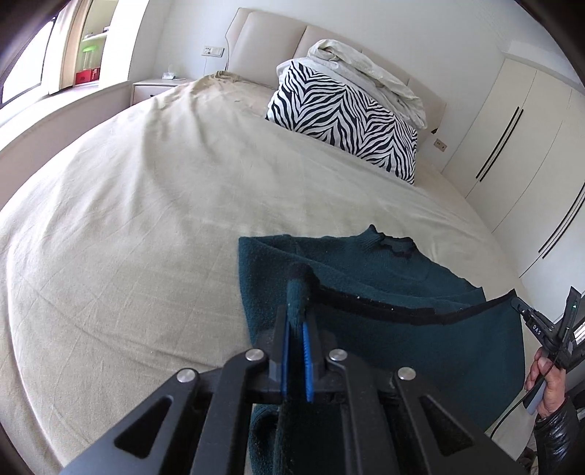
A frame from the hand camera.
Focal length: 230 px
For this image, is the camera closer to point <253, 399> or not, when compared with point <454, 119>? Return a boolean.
True
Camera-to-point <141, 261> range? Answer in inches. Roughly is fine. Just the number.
7
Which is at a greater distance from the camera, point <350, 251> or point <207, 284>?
point <350, 251>
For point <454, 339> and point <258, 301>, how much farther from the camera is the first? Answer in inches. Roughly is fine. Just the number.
1
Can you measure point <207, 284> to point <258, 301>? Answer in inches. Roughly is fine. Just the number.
2
